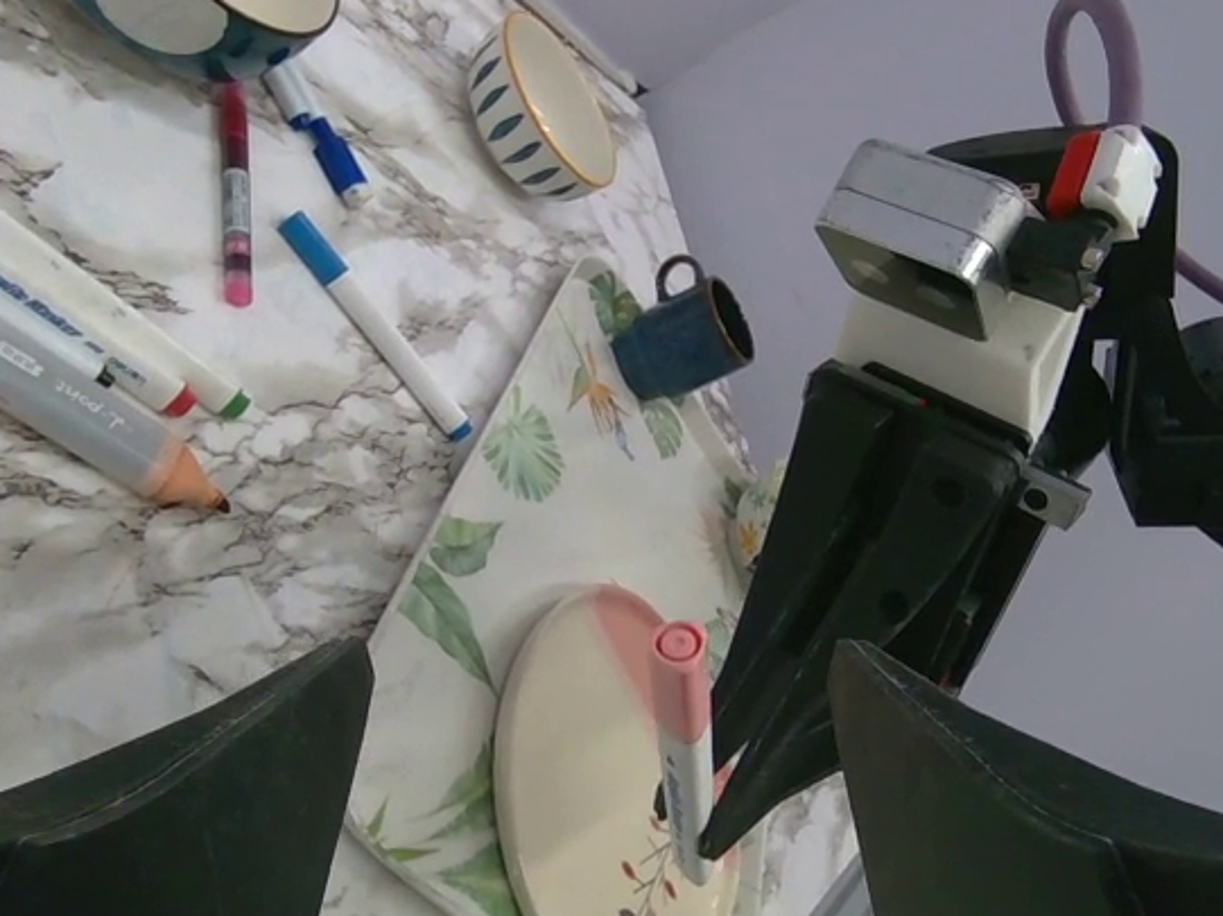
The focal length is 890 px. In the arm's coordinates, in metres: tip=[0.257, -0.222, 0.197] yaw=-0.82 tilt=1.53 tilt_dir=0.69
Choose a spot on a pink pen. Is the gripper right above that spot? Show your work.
Pink pen: pixel (679, 654)
Spot straight below the gripper: (42, 848)
Gap right in the picture ≈ 0.026 m
Gap up in the picture ≈ 0.014 m
Picture right, in the arm's axes = (cos(yaw), sin(yaw)) = (cos(-0.82), sin(-0.82)) = (0.682, -0.731)
Picture up, in the arm's axes = (-sin(yaw), cos(yaw)) = (0.731, 0.682)
Move = gap right × picture right + gap up × picture up = 0.026 × (0.682, -0.731) + 0.014 × (0.731, 0.682) = (0.028, -0.009) m
Goal = tip + move = (0.257, -0.222) + (0.028, -0.009) = (0.285, -0.231) m
Distance to move = √(0.028² + (-0.009)²) = 0.029 m
Lined up (within 0.02 m)? 0.029 ≥ 0.02, so no
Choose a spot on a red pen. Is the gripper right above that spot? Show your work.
Red pen: pixel (231, 96)
Spot straight below the gripper: (42, 848)
Gap right in the picture ≈ -0.046 m, after correcting for the viewing angle (in raw pixels, the point is right of the landing spot)
Gap up in the picture ≈ 0.296 m
Picture right, in the arm's axes = (cos(yaw), sin(yaw)) = (cos(-0.82), sin(-0.82)) = (0.682, -0.731)
Picture up, in the arm's axes = (-sin(yaw), cos(yaw)) = (0.731, 0.682)
Move = gap right × picture right + gap up × picture up = -0.046 × (0.682, -0.731) + 0.296 × (0.731, 0.682) = (0.185, 0.235) m
Goal = tip + move = (0.257, -0.222) + (0.185, 0.235) = (0.442, 0.013) m
Distance to move = √(0.185² + 0.235²) = 0.299 m
Lined up (within 0.02 m)? 0.299 ≥ 0.02, so no
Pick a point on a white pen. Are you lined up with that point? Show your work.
White pen: pixel (310, 247)
Spot straight below the gripper: (42, 848)
Gap right in the picture ≈ 0.008 m
Gap up in the picture ≈ 0.256 m
Picture right, in the arm's axes = (cos(yaw), sin(yaw)) = (cos(-0.82), sin(-0.82)) = (0.682, -0.731)
Picture up, in the arm's axes = (-sin(yaw), cos(yaw)) = (0.731, 0.682)
Move = gap right × picture right + gap up × picture up = 0.008 × (0.682, -0.731) + 0.256 × (0.731, 0.682) = (0.193, 0.169) m
Goal = tip + move = (0.257, -0.222) + (0.193, 0.169) = (0.450, -0.053) m
Distance to move = √(0.193² + 0.169²) = 0.257 m
Lined up (within 0.02 m)? 0.257 ≥ 0.02, so no
